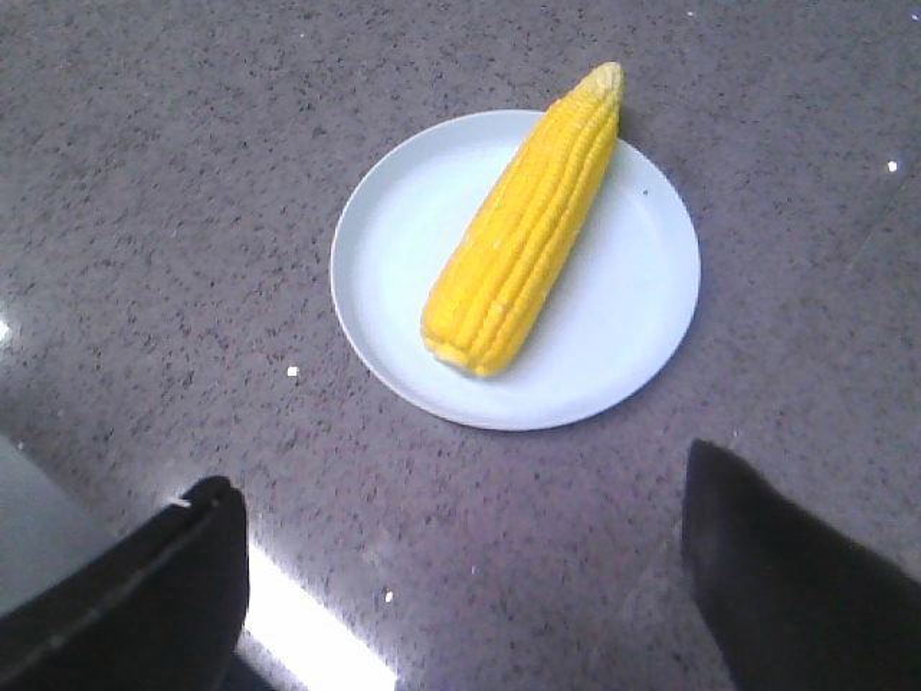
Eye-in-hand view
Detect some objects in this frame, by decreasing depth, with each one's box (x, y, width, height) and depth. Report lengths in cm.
- white plate: [331, 111, 368, 319], 36.3 cm
- yellow corn cob: [422, 63, 201, 313], 31.8 cm

